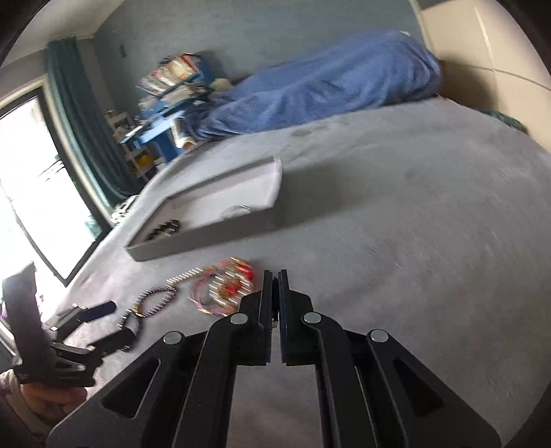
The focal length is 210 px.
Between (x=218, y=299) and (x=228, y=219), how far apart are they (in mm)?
98

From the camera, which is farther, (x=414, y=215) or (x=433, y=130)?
(x=433, y=130)

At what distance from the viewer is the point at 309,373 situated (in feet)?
0.395

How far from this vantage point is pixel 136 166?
6.171 ft

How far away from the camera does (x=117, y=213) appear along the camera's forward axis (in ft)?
4.842

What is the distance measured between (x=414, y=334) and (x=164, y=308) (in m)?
0.259

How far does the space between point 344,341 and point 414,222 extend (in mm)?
186

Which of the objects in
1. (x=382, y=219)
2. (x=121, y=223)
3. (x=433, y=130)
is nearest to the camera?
(x=382, y=219)

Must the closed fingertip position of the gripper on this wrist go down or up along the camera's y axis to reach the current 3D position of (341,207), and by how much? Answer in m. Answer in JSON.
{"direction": "up", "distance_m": 0.060}

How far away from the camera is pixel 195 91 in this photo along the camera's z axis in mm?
1152

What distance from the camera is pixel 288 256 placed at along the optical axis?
0.741 feet

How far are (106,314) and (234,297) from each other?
0.182 meters

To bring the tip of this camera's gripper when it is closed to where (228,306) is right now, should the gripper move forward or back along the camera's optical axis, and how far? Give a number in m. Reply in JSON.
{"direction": "forward", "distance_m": 0.065}

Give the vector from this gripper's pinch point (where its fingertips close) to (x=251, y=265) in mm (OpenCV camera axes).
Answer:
(-25, 7, 105)

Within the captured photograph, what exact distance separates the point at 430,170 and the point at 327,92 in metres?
0.708

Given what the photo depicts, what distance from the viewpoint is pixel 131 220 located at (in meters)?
0.537

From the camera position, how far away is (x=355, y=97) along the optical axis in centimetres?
70.8

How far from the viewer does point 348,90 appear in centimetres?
72.3

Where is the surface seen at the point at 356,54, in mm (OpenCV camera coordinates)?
(383, -780, 671)

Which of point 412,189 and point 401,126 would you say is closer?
point 412,189

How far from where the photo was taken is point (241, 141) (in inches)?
32.87

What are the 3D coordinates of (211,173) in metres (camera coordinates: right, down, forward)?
(-0.183, -0.156, 0.598)

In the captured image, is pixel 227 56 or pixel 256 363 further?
pixel 227 56

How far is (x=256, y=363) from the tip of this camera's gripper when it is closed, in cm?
6.6

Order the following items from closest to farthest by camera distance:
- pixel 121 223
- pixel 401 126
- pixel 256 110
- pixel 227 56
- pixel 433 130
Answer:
pixel 433 130, pixel 401 126, pixel 121 223, pixel 256 110, pixel 227 56

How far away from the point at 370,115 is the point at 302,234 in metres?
0.599

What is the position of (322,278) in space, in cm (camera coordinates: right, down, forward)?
(4.6, 4.8, 18.6)
